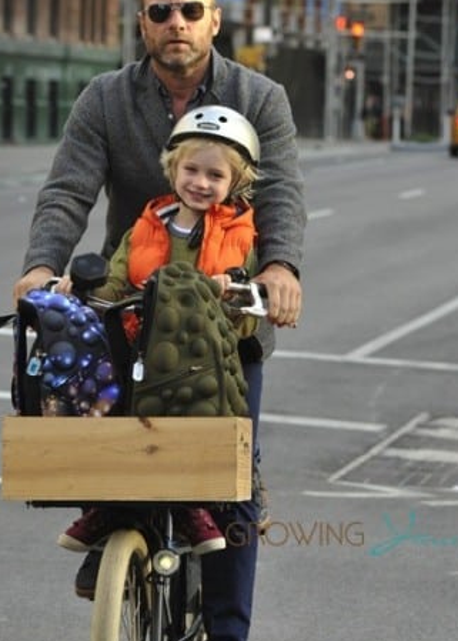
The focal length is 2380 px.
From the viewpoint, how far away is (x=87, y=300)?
567 cm

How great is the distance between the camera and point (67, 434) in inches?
214

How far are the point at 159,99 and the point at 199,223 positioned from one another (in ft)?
1.71

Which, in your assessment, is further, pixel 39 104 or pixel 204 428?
pixel 39 104

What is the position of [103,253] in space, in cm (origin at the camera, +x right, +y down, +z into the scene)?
(-33, -18, 626)

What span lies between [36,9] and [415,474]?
5399 cm

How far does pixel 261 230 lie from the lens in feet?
20.0

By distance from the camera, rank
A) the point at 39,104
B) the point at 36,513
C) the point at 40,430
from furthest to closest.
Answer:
the point at 39,104, the point at 36,513, the point at 40,430

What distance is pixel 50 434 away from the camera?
17.8ft

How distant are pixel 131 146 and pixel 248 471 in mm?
1108

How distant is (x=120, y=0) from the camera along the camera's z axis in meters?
76.8

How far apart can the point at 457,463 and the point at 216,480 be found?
628 cm

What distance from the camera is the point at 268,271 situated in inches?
233

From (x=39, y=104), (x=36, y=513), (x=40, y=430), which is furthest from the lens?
(x=39, y=104)

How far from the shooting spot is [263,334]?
20.0 ft

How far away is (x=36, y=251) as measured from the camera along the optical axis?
6.05 m

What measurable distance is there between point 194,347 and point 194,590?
827 millimetres

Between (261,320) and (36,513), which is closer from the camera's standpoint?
(261,320)

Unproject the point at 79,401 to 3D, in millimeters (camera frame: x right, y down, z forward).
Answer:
(-352, 191, 5568)

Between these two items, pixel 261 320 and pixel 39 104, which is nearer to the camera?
pixel 261 320

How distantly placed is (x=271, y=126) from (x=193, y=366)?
931 millimetres

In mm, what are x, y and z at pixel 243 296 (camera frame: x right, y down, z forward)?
(34, -58, 5729)

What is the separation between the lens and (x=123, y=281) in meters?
5.84
